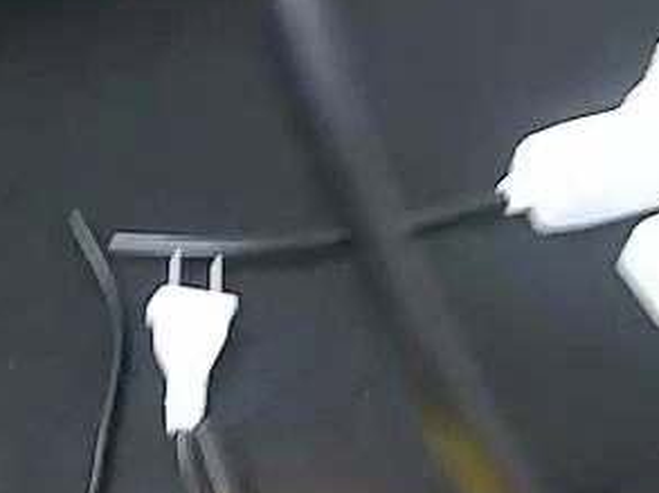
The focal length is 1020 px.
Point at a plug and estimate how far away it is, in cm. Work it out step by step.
Pixel: (192, 318)
Endpoints: (151, 332), (220, 353)
Span in the image = √((220 - 151)² + (353 - 332)²) = 72 px
Actual span ≈ 2.0 cm
Depth = focal length · actual span / span in the image = 1020 · 2.0 / 72 = 28.3 cm
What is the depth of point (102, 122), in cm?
33.9
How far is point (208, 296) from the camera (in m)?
0.291
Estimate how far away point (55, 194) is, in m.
0.321
